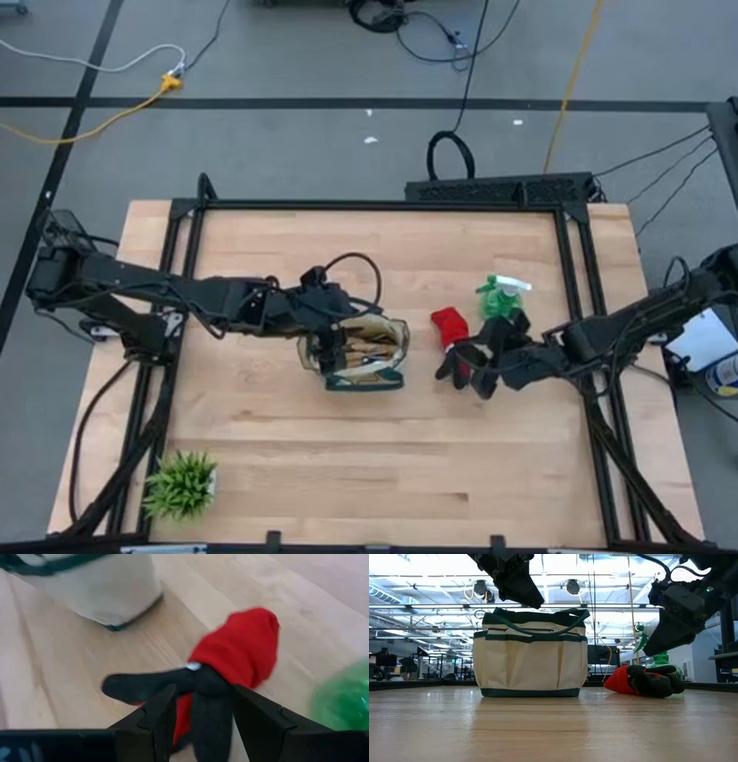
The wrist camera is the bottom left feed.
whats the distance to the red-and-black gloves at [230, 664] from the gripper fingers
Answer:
I estimate 3.8 cm.
